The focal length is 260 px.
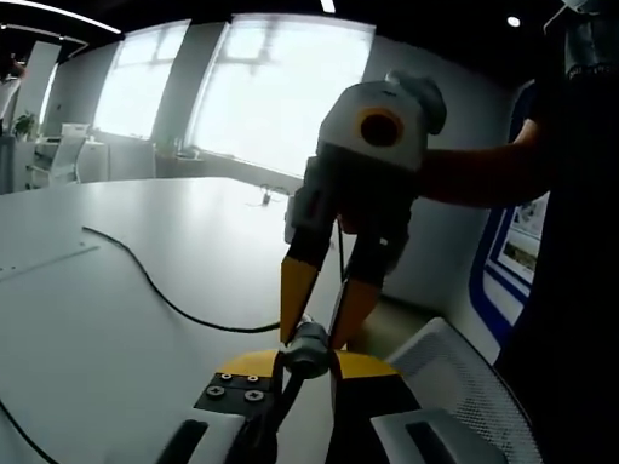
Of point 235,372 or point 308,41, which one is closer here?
point 235,372

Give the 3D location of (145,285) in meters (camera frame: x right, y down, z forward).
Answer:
(-0.307, 0.099, 0.404)

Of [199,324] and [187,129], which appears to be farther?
[187,129]

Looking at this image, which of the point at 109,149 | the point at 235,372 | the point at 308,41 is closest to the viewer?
the point at 235,372

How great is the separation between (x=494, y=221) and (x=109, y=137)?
16.928 ft

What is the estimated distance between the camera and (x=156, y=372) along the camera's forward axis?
0.802ft

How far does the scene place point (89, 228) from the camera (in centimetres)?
49.7

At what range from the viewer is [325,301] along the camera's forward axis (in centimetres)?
57.2

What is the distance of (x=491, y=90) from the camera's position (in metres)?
1.780

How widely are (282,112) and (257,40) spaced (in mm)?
1083

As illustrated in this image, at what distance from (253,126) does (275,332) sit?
2.607 meters

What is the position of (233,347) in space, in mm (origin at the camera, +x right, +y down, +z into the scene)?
(-114, 173, 346)

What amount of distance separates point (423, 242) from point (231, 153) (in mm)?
2235

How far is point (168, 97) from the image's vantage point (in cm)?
272.7

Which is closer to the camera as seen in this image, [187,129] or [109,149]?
[109,149]

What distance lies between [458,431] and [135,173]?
6.684 feet

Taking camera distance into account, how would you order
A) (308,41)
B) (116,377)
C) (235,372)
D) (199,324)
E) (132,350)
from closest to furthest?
(235,372), (116,377), (132,350), (199,324), (308,41)

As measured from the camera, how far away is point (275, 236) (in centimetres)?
94.1

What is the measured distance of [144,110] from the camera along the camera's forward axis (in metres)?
2.898

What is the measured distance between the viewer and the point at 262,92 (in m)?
2.500

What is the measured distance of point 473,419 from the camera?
159 mm

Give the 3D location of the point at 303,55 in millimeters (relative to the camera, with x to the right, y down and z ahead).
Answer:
(-59, -1926, 2312)

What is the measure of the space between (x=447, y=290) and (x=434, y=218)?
0.743m
